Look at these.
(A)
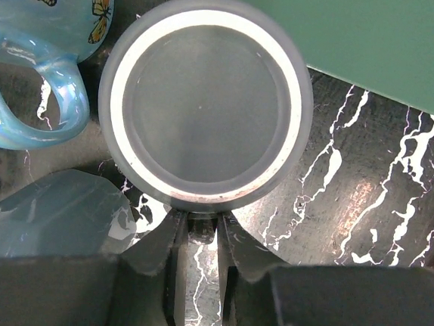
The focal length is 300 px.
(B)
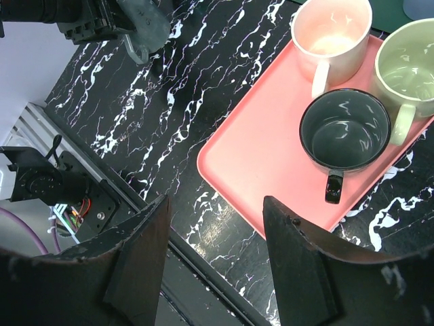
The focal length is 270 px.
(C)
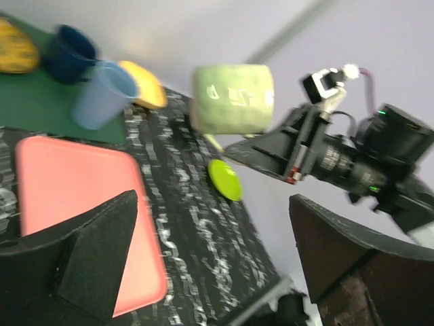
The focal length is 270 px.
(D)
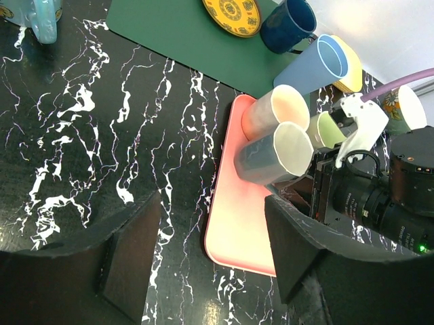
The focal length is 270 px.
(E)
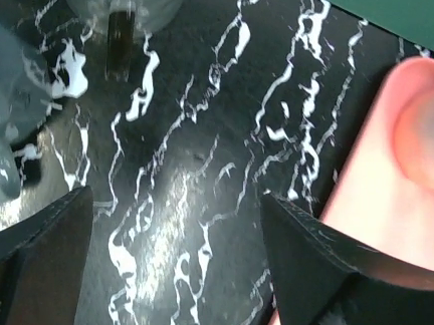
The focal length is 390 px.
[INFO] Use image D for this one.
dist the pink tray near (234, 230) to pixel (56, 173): 26.3 centimetres.
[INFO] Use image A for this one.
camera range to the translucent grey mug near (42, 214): 13.5 centimetres.
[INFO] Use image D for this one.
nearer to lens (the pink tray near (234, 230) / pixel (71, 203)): Pixel (71, 203).
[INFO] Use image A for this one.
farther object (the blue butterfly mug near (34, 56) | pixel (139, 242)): The blue butterfly mug near (34, 56).
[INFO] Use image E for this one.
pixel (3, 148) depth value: 23.8 centimetres.
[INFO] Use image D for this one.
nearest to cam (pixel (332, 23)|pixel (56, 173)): Pixel (56, 173).
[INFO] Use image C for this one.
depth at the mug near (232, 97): 29.4 centimetres.
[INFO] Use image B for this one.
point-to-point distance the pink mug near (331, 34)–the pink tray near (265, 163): 20.2 centimetres.
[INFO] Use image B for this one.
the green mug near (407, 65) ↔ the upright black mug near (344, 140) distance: 11.4 centimetres.
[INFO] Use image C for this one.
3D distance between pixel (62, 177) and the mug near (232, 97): 33.2 centimetres.
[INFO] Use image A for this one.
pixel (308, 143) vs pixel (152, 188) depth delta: 8.8 centimetres.
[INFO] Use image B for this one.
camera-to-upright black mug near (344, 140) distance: 34.8 centimetres.
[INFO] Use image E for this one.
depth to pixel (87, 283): 28.2 centimetres.
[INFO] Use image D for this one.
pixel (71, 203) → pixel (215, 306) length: 24.5 centimetres.
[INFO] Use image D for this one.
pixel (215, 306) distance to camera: 38.1 centimetres.
